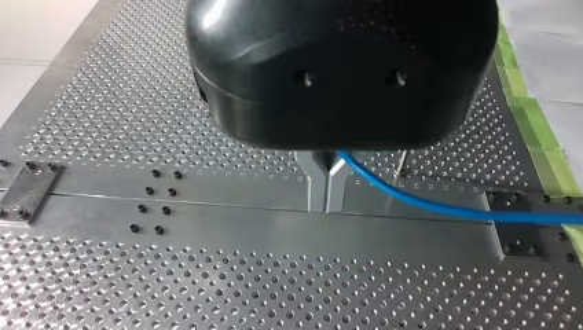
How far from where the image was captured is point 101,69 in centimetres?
72.5

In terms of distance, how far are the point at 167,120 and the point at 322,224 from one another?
0.984 ft

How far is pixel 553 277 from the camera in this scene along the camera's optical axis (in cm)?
48.6

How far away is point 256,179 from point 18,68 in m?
1.708

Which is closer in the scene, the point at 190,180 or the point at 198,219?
the point at 198,219

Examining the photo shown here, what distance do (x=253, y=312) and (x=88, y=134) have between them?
1.230 ft

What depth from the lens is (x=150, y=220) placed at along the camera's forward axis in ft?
1.716

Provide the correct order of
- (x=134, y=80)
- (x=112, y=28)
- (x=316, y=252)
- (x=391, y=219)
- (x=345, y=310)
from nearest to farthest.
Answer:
(x=345, y=310), (x=316, y=252), (x=391, y=219), (x=134, y=80), (x=112, y=28)

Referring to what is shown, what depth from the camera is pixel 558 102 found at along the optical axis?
0.698 metres

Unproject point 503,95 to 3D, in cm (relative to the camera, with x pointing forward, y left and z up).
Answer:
(70.4, -34.8, 13.9)

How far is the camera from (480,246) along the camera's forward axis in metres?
0.511

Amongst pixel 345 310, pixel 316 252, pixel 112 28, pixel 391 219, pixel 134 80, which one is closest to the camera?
pixel 345 310

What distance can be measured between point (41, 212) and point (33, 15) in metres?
1.467

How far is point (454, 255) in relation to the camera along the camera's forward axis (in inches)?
19.78

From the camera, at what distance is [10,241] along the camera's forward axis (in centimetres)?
49.9

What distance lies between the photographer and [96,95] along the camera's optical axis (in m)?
0.678

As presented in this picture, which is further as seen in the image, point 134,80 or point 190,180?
point 134,80

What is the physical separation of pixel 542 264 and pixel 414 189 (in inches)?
6.80

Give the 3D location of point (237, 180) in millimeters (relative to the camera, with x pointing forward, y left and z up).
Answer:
(570, 81, -4)

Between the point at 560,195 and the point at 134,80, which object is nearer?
the point at 560,195

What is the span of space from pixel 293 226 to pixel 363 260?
0.314 ft

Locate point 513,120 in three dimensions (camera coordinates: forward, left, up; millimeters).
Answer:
(664, -344, 91)

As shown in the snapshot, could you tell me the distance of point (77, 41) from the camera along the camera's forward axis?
77.7 cm
